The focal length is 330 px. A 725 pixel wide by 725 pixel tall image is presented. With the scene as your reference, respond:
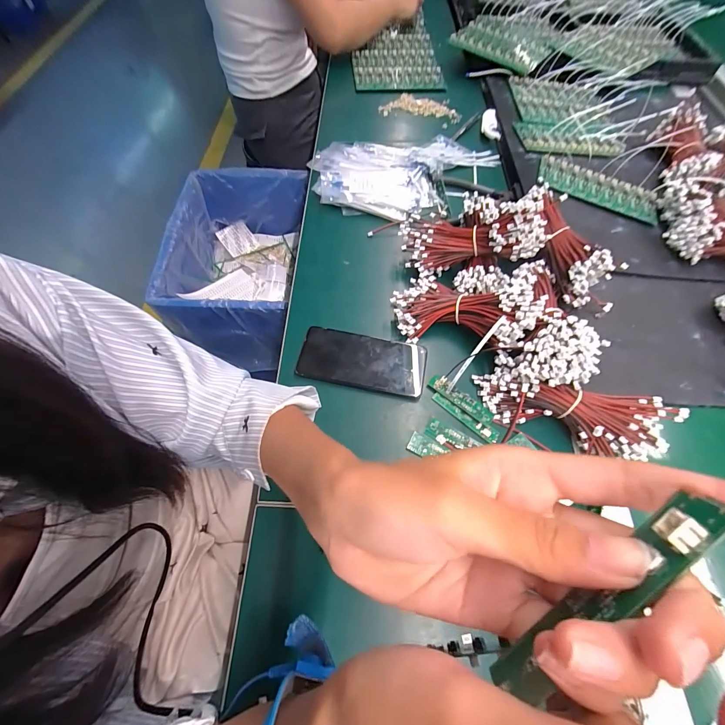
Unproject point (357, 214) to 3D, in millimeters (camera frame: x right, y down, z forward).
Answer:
(-9, -235, 518)

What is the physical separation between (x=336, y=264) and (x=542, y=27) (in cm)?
86.3

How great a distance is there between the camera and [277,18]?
0.690 meters

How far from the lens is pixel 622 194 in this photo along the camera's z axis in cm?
53.0

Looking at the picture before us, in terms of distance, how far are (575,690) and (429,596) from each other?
1.86 inches

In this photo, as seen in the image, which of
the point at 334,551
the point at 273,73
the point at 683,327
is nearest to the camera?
the point at 334,551

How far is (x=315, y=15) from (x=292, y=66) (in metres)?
0.105

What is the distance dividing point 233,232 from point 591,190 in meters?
0.790

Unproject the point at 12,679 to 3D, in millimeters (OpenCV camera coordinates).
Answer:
(-197, 178, 183)

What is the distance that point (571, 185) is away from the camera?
0.528 metres

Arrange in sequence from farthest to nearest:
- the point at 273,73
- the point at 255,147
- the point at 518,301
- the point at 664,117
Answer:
the point at 255,147 > the point at 273,73 > the point at 664,117 > the point at 518,301

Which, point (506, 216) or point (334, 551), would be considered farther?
point (506, 216)

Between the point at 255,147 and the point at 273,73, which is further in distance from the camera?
the point at 255,147

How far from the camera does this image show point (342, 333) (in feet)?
1.381

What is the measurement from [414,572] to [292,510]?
24.5cm

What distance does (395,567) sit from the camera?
0.408 ft

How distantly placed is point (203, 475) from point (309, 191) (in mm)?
464

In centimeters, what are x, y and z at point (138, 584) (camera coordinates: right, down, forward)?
(-25.8, 25.5, 37.6)

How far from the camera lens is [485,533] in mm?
105

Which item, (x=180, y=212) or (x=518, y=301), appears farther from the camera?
(x=180, y=212)

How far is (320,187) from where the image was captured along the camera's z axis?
0.515 meters

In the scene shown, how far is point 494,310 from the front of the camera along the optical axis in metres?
0.383

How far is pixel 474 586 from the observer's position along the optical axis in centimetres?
11.5
